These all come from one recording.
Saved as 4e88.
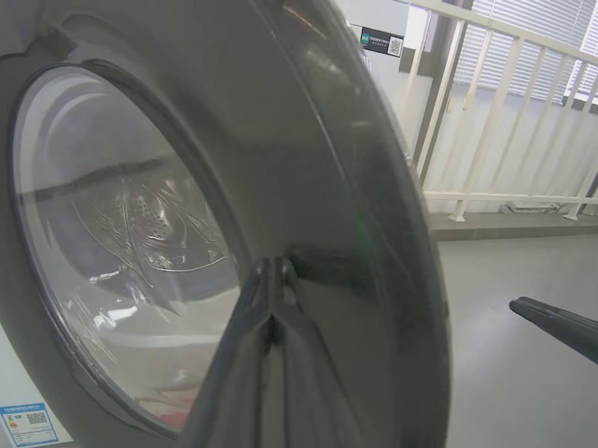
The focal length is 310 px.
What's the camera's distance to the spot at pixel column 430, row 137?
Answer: The camera is 157 cm from the spot at pixel column 430, row 137.
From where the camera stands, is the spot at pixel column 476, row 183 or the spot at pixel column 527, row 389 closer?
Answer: Should be the spot at pixel column 527, row 389.
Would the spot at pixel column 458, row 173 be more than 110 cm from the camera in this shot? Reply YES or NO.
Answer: YES
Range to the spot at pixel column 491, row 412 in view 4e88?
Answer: Somewhere near 71 cm.
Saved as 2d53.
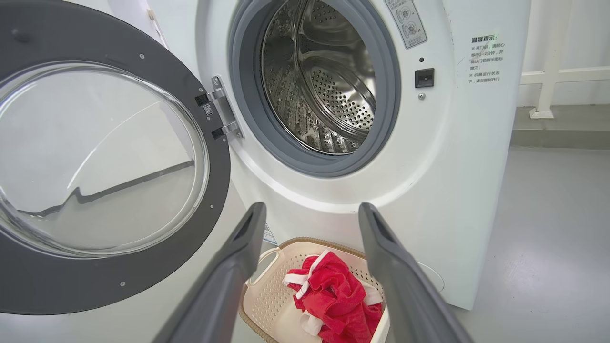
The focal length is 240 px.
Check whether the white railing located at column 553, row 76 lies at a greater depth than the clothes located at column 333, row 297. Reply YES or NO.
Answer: YES
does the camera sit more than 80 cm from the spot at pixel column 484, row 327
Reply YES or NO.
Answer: NO
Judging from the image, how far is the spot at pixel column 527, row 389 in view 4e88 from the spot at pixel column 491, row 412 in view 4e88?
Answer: Straight line: 16 cm.
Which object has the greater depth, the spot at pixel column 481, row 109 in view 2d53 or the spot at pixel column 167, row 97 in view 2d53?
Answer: The spot at pixel column 167, row 97 in view 2d53 is farther.
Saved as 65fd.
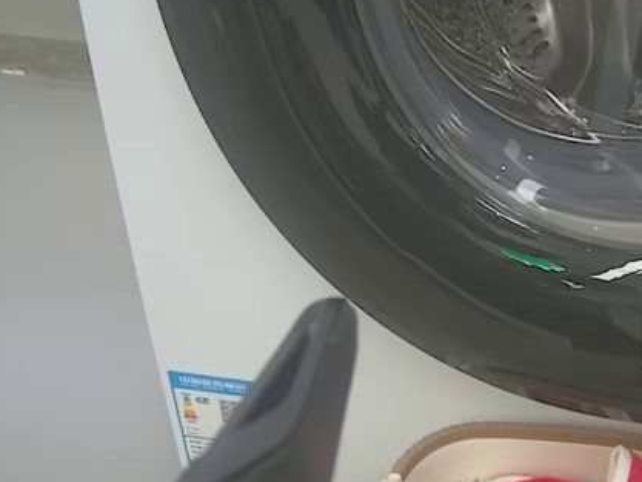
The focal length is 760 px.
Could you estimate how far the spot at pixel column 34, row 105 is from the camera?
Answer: It's 122 cm away.
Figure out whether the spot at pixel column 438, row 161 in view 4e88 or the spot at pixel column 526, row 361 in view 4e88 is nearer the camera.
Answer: That would be the spot at pixel column 526, row 361 in view 4e88.
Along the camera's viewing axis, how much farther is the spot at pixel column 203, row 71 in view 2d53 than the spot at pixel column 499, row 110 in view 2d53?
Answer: Around 24 cm, I think.
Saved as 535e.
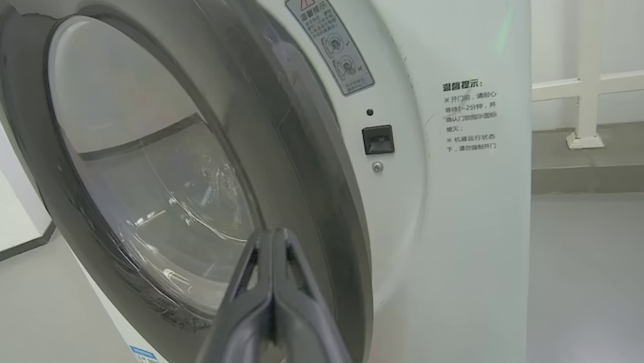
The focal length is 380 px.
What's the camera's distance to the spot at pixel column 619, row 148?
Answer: 94 cm, roughly.
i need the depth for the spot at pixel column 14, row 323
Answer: 91 cm or so.
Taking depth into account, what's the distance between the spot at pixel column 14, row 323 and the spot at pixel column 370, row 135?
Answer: Roughly 117 cm in a straight line.
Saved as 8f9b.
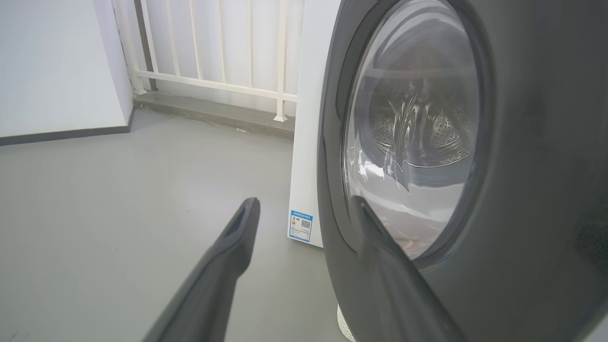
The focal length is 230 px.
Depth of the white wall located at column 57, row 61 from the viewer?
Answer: About 104 cm.
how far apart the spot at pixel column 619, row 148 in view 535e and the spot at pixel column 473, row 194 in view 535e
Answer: About 88 cm.
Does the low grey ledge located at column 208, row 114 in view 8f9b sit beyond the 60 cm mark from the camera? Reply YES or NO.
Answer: YES
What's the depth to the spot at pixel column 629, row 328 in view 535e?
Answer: 62 cm from the camera.
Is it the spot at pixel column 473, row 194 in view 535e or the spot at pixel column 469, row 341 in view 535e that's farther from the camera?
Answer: The spot at pixel column 469, row 341 in view 535e, I'd say.
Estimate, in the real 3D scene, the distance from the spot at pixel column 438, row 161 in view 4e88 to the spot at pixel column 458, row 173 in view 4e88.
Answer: I'd say 17 cm.
